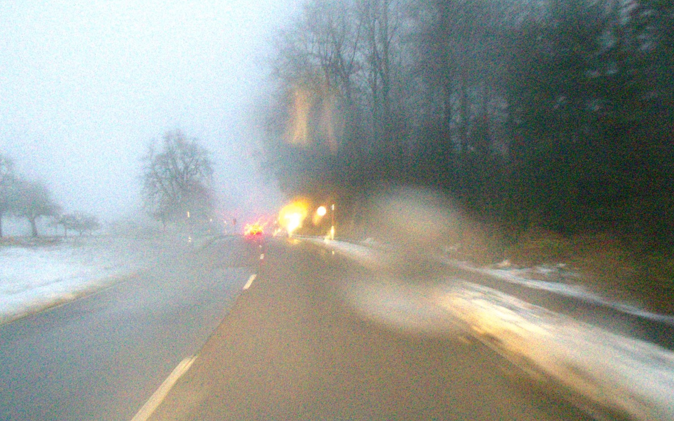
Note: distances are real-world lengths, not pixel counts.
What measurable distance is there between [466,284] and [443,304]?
3235 millimetres

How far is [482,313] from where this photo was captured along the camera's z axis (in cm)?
1003

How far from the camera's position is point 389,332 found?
913cm

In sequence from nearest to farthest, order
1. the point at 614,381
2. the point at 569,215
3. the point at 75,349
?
the point at 614,381 → the point at 75,349 → the point at 569,215

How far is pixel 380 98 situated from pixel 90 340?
137ft

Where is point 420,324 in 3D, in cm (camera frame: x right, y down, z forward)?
(124, 161, 978)

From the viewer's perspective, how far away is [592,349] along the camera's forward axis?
24.4ft

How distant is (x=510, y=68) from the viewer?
18512 millimetres

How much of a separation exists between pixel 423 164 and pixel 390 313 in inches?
1518

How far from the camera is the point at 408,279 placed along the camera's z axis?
52.8 ft

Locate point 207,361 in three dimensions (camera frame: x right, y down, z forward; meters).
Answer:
(-1.44, 1.59, 7.27)

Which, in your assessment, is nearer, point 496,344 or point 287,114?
point 496,344

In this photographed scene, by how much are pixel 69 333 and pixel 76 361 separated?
7.91 feet

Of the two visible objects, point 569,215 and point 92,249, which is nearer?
point 569,215

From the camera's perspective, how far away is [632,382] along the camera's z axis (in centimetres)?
588

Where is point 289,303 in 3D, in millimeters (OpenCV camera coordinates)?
(-900, 1688, 12496)

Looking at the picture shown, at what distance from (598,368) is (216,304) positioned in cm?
769

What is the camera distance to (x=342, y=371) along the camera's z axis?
6.77 meters

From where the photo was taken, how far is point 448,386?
617 cm

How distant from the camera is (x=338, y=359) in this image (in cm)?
737

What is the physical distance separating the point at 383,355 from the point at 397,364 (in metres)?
0.50

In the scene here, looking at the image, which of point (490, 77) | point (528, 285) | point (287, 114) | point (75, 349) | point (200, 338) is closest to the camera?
point (75, 349)

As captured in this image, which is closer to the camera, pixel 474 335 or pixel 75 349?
pixel 75 349
